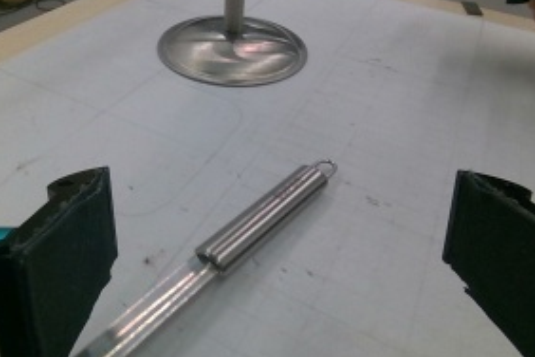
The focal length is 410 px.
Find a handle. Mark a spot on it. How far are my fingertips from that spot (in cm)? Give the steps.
Where the fingertips would meet: pixel (274, 196), depth ≈ 11.4 cm
Handle: pixel (264, 213), depth ≈ 23.9 cm
Forward = object depth - fingertip depth = 23.9 - 11.4 = 12.5 cm
Right of the fingertips ≈ 0.5 cm
Down from the fingertips ≈ 1.8 cm
Straight-line distance = sqrt(forward^2 + right^2 + down^2) = sqrt(12.5^2 + 0.5^2 + 1.8^2) = 12.6 cm
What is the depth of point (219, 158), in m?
0.292
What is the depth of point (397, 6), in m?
0.529
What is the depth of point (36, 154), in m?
0.283
